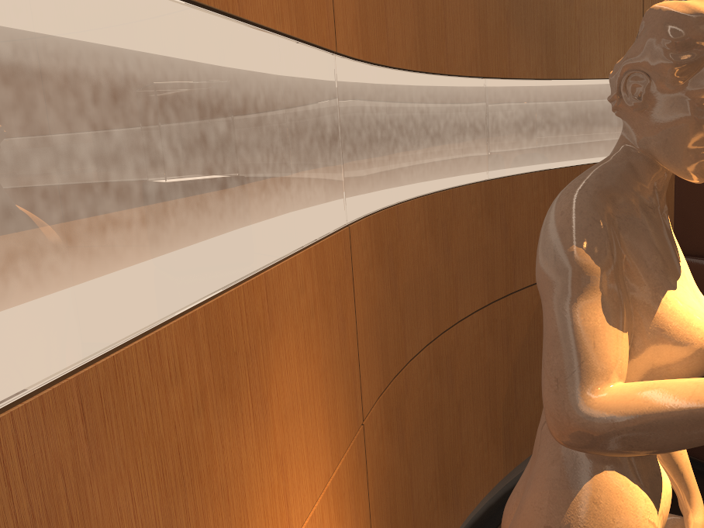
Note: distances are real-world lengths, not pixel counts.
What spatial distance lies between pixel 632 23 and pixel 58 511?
11.7ft

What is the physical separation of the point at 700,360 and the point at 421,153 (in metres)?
1.50

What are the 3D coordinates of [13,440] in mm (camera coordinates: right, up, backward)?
(-296, -154, -598)

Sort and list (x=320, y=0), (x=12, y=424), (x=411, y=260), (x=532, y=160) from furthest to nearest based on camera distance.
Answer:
(x=532, y=160) → (x=411, y=260) → (x=320, y=0) → (x=12, y=424)

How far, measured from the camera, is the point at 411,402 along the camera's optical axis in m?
2.24

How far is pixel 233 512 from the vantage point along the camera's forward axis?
102 cm

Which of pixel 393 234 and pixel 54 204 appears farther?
pixel 393 234

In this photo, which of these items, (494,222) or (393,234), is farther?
(494,222)

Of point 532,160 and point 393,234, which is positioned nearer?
point 393,234

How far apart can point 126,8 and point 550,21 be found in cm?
268

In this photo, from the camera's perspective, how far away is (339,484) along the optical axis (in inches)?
61.3

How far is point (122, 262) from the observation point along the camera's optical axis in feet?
2.53

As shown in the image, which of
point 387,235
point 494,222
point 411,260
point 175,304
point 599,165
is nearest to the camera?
point 175,304

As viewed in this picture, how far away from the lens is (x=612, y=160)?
3.23ft

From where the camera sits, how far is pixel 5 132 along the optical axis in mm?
606

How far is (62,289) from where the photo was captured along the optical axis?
0.67m

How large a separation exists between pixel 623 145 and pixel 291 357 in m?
0.67

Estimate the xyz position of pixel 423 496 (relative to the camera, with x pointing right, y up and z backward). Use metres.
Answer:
(0.25, -0.81, -2.37)

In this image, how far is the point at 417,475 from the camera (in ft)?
7.57

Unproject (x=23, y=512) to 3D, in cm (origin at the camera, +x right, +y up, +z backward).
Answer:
(-29, -22, -61)

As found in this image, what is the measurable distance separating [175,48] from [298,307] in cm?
56

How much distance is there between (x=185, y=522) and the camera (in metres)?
0.88

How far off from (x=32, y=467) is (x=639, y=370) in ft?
2.41
